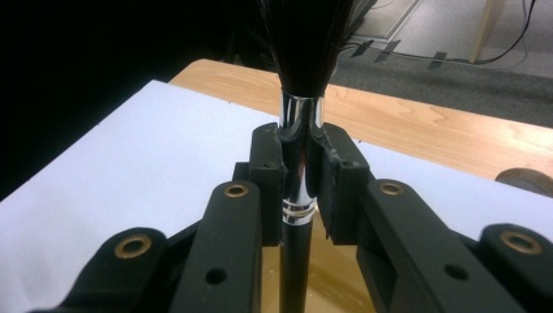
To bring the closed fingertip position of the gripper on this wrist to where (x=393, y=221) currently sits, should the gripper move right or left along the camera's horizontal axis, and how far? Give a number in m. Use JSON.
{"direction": "right", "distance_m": 0.017}

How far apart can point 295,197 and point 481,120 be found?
1.031ft

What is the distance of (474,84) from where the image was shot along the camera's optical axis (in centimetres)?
124.1

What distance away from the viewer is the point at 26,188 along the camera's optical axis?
0.401 metres

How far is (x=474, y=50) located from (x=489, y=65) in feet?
0.327

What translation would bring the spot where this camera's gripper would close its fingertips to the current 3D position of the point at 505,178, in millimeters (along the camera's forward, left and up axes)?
(154, -208, -14)

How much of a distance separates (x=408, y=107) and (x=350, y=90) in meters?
0.084

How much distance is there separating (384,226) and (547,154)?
1.034 feet

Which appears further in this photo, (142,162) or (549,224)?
(142,162)

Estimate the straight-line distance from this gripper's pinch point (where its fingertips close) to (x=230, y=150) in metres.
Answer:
0.248

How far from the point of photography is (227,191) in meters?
0.074

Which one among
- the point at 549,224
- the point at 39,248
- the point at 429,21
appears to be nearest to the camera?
the point at 549,224

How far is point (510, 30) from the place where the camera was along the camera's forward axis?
4.584 ft

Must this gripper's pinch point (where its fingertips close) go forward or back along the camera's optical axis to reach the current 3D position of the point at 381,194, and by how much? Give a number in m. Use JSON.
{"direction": "back", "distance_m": 0.041}

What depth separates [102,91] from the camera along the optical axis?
85.4 cm

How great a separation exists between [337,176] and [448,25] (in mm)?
1900

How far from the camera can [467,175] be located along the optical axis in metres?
0.255

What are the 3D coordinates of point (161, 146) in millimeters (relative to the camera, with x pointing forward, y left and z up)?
(389, 158, 13)

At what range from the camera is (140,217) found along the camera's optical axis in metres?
0.320

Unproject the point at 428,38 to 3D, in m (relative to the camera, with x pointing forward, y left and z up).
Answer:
(1.528, -0.827, 0.640)

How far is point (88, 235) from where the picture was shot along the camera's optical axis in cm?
32.1

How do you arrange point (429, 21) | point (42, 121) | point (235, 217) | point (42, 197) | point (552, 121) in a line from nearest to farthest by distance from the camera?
point (235, 217) < point (42, 197) < point (42, 121) < point (552, 121) < point (429, 21)

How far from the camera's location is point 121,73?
0.899 metres

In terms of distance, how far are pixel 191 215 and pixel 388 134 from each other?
0.792 ft

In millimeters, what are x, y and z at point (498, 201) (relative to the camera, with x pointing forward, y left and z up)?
(234, -186, -38)

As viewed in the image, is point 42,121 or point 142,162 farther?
point 42,121

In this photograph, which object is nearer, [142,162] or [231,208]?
[231,208]
